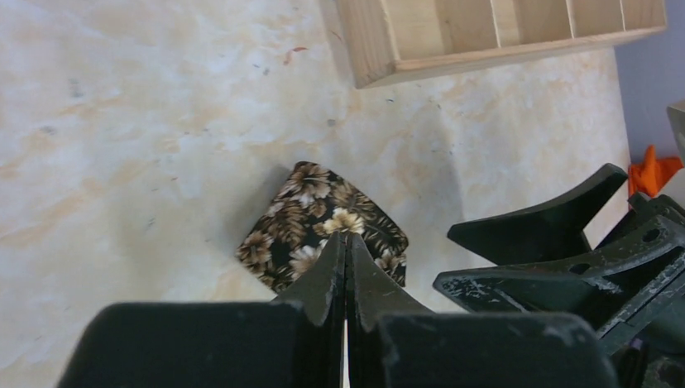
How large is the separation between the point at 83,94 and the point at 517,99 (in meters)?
0.37

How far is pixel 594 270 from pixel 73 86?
0.934ft

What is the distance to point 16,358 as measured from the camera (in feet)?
0.58

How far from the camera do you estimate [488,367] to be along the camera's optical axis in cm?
3.2

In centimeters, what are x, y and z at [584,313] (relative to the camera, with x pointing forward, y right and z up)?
(18.6, 12.8, -6.4)

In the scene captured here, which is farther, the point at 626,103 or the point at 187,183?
the point at 626,103

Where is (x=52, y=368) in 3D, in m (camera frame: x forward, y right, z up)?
(0.185, -0.151, -0.091)

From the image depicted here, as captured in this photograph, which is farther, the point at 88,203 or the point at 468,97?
the point at 468,97

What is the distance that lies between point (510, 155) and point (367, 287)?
32.6 centimetres

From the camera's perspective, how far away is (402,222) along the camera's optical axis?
0.973 feet

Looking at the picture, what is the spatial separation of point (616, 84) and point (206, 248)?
0.56 m

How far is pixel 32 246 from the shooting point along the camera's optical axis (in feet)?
0.60

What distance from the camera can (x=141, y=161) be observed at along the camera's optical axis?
0.675 ft

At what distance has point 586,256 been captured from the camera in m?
0.18

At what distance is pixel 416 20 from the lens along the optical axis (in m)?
0.30

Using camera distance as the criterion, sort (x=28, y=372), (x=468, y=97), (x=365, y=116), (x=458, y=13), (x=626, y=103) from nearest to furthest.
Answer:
1. (x=28, y=372)
2. (x=365, y=116)
3. (x=458, y=13)
4. (x=468, y=97)
5. (x=626, y=103)

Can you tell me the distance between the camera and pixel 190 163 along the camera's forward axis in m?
0.22

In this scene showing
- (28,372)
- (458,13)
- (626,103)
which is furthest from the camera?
(626,103)

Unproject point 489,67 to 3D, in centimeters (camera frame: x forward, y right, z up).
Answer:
(34.3, 14.2, 12.2)

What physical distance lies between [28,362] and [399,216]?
0.806ft

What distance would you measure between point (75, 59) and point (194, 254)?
12.4 centimetres

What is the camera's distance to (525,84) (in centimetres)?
37.9

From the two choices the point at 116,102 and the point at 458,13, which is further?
the point at 458,13
